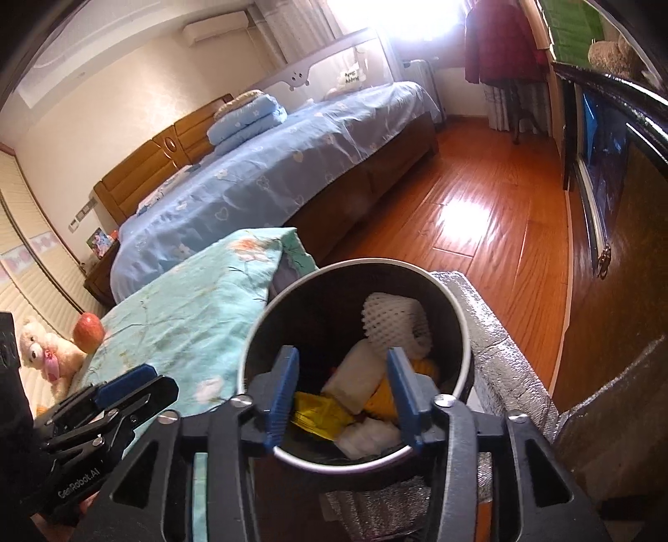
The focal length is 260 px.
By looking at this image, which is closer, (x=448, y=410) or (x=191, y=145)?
(x=448, y=410)

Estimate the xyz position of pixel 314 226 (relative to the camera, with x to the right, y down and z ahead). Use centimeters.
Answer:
(-8.8, -21.1, 89.0)

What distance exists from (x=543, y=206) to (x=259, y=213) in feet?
3.758

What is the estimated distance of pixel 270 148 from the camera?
713 mm

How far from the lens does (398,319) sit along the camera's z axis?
0.242 meters

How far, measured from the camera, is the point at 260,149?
0.708m

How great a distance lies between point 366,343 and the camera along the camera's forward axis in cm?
30.2

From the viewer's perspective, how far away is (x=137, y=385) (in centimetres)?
14.1

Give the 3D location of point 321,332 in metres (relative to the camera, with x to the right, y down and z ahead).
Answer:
(-0.021, 0.053, 0.298)

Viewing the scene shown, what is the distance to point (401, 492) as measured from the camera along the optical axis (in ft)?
0.937

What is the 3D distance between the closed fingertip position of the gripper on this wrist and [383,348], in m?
0.141

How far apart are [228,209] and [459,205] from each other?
36.67 inches

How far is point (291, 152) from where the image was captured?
28.57 inches

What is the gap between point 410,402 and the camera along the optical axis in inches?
3.25

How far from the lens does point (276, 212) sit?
2.415 feet

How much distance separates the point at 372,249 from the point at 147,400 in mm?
963

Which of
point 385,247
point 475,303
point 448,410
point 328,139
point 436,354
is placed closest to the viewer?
point 448,410

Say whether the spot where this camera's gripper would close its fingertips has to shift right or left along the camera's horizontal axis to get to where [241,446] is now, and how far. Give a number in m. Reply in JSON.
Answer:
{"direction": "left", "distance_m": 0.029}

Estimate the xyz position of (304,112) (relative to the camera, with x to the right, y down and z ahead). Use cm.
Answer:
(-25.2, -124.4, 152.0)

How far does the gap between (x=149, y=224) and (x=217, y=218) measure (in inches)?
8.84

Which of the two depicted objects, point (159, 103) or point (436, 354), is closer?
point (436, 354)

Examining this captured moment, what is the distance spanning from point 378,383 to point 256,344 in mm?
141

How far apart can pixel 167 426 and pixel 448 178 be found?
144.2 cm

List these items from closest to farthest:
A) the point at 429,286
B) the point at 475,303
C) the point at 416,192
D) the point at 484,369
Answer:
the point at 429,286, the point at 484,369, the point at 475,303, the point at 416,192

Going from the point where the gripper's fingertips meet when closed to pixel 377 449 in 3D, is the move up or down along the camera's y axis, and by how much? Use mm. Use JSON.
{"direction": "down", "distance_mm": 121}

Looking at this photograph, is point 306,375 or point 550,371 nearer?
point 306,375

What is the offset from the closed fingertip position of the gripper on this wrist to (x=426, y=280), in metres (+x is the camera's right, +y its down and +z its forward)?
(0.078, -0.042, 0.095)
